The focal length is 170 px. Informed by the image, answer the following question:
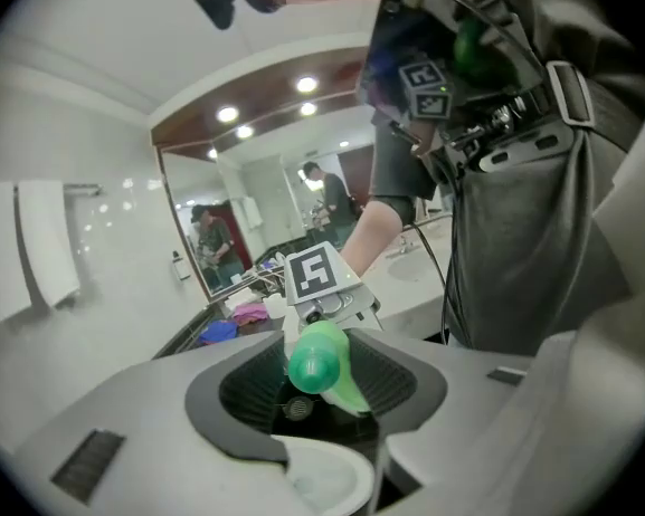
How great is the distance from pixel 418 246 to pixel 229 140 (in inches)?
62.32

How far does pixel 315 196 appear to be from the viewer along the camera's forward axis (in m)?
2.403

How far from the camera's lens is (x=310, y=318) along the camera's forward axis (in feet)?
0.646

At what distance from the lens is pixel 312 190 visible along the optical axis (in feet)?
7.796

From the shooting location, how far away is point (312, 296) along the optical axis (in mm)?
201

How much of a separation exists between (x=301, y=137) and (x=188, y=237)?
1789mm

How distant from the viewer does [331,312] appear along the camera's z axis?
0.201m

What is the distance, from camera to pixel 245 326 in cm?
79.0

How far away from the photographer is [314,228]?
2492 mm

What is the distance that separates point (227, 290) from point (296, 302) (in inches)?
41.31

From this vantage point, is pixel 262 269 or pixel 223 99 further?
pixel 262 269

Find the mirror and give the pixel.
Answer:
[264,209]

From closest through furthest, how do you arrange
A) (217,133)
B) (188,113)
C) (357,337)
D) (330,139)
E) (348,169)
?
(357,337)
(188,113)
(217,133)
(330,139)
(348,169)

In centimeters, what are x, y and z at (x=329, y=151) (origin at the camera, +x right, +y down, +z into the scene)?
(10.8, -154.4, 218.3)

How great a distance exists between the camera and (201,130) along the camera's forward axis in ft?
2.434

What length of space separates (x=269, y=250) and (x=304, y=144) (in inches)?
62.76

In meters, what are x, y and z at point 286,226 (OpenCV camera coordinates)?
(-0.527, -0.468, 2.429)

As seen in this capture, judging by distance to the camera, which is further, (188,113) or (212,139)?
(212,139)
